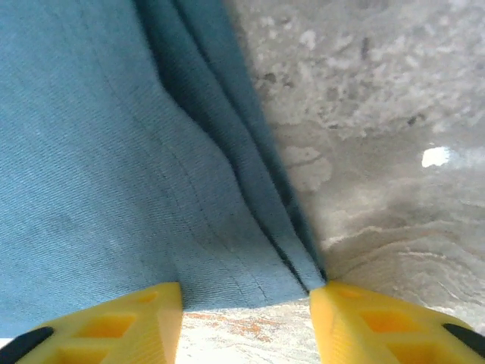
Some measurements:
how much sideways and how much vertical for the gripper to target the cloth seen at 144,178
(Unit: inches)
Left: 1.0 inches, up: 1.6 inches.

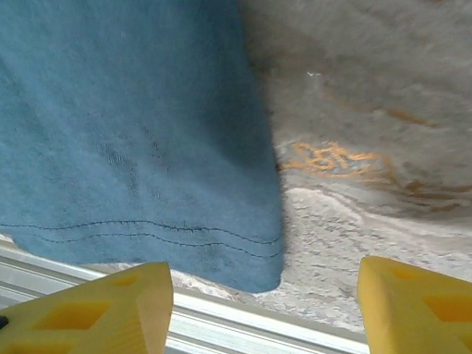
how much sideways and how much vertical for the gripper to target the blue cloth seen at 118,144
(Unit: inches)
Left: 1.8 inches, up: 0.9 inches.

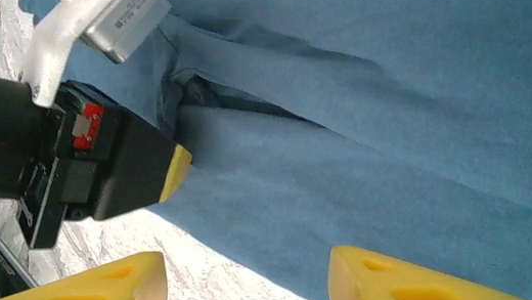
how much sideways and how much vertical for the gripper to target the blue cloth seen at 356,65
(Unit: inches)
Right: 2.3 inches, up: 0.3 inches.

